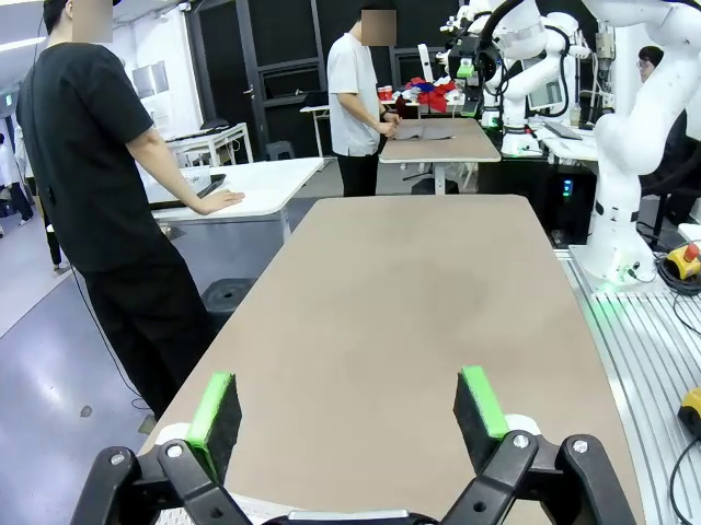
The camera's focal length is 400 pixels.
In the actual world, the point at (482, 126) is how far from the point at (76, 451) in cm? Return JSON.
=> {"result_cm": 302.4}
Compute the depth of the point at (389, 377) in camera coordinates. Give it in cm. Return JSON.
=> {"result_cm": 50.7}
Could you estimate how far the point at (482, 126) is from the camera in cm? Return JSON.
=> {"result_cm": 247.9}
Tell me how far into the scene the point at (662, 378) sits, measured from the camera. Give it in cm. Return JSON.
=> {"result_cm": 55.9}
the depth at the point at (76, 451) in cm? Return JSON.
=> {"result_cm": 136.2}
